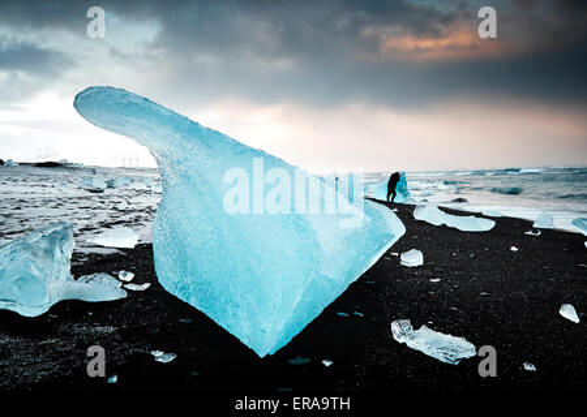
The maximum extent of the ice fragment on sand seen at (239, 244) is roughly 1.5 m.
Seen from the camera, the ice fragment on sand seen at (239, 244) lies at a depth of 1.6 m.
